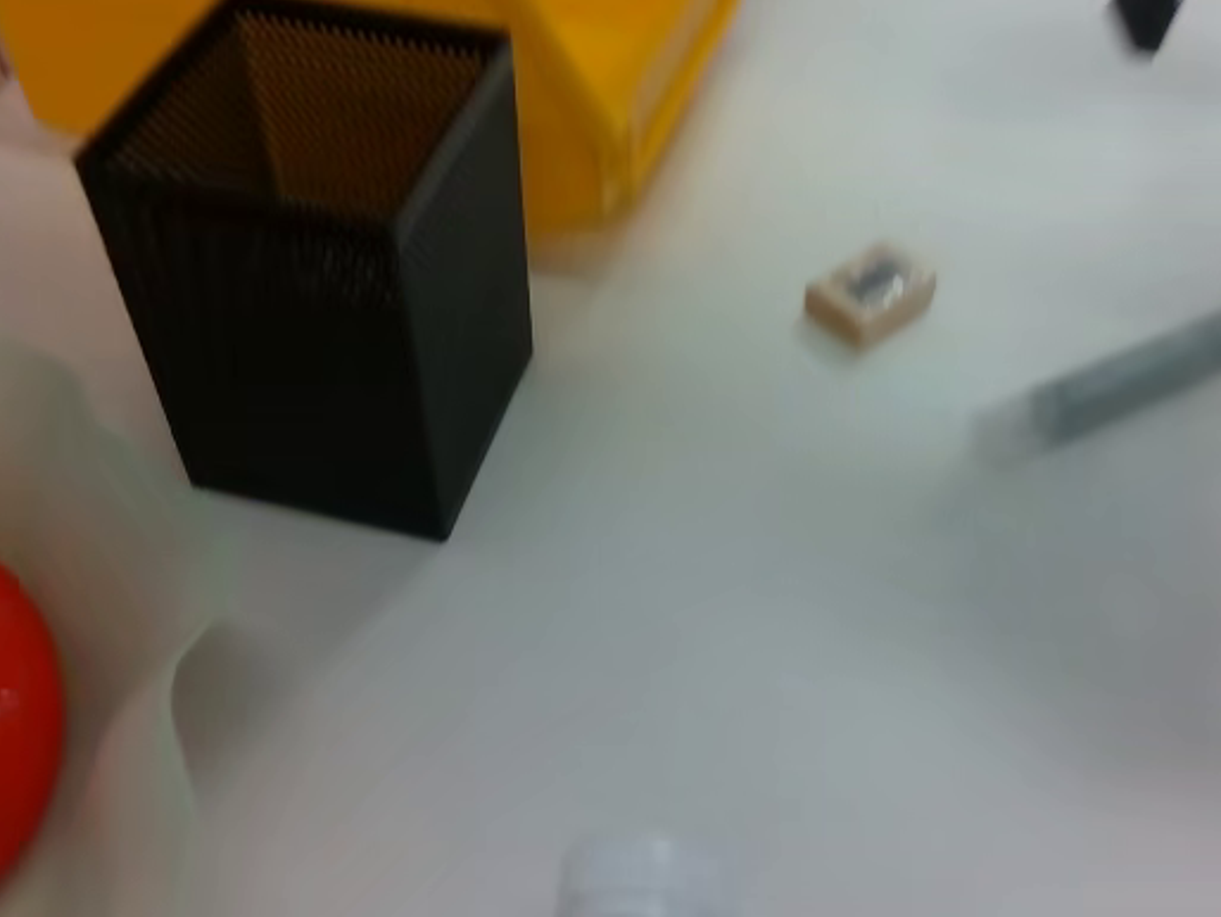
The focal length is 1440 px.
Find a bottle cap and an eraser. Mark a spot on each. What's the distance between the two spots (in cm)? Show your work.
Bottle cap: pixel (640, 882), depth ≈ 31.3 cm
Eraser: pixel (870, 291), depth ≈ 44.8 cm
Gap across the image ≈ 15.3 cm
Depth gap = 44.8 - 31.3 = 13.5 cm
Total distance = sqrt(gap across the image^2 + depth gap^2) = sqrt(15.3^2 + 13.5^2) = 20.4 cm
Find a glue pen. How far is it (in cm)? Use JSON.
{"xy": [1186, 359], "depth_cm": 42.6}
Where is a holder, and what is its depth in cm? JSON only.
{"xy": [321, 276], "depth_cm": 30.8}
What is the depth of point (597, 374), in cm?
43.4
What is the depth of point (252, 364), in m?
0.331
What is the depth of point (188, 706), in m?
0.346
